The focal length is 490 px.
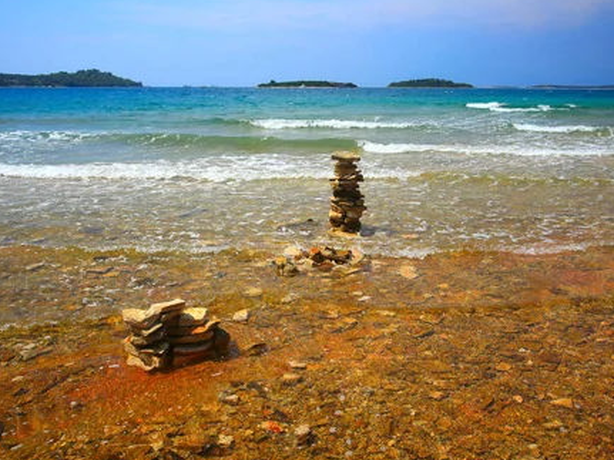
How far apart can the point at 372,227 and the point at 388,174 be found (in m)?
5.94

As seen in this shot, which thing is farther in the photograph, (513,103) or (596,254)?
(513,103)

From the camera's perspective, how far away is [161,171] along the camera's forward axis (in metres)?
15.3

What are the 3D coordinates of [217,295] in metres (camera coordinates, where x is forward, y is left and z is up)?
(6.04, 1.07, -0.79)

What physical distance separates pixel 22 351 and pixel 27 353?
10cm

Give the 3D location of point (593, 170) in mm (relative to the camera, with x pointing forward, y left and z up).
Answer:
(14557, -8938, 1866)

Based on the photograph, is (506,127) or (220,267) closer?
(220,267)

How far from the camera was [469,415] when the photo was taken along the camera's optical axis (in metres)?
3.55

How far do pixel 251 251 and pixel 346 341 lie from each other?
127 inches

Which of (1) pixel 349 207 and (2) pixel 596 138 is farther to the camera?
(2) pixel 596 138

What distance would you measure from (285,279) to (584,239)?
5101 millimetres

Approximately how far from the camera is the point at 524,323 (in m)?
4.94

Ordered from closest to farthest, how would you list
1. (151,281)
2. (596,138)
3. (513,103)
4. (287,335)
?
(287,335), (151,281), (596,138), (513,103)

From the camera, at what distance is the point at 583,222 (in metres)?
8.85

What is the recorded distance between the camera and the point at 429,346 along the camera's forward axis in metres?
4.56

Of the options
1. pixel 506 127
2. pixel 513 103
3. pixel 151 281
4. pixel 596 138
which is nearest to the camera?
pixel 151 281

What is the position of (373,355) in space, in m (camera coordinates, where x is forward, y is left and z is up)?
(4.46, -0.62, -1.15)

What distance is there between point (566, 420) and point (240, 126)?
2886cm

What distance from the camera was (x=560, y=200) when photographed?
423 inches

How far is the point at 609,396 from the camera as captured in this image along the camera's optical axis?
144 inches

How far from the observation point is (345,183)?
28.4 ft

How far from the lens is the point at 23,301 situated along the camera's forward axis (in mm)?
6035

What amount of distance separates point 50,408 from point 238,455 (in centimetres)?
166
